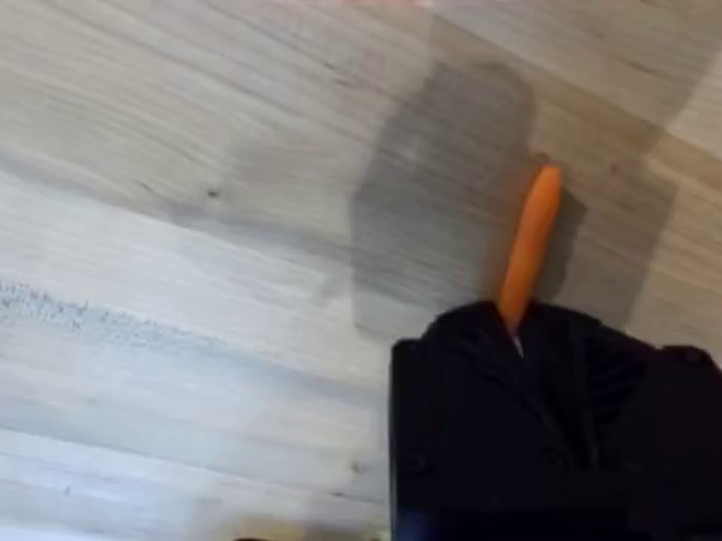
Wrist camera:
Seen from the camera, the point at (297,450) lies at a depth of 26.0 cm.
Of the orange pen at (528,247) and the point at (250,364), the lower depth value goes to the orange pen at (528,247).
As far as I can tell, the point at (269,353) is 22.0 cm from the camera.
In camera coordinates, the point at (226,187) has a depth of 17.3 cm.
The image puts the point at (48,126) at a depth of 16.0 cm.
